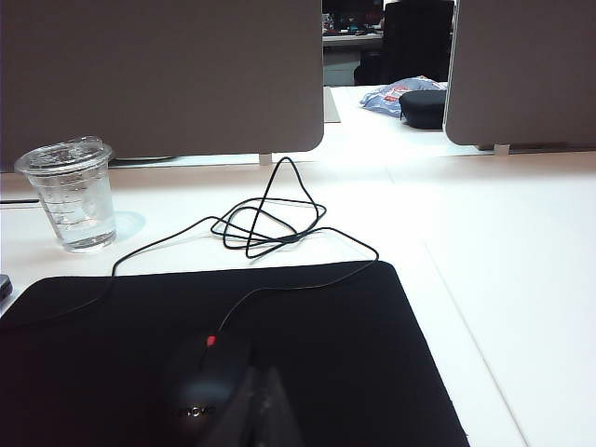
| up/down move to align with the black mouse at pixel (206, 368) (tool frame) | down: 6 in |
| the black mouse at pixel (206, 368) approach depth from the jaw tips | 5 in |
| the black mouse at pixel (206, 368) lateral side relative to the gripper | left |
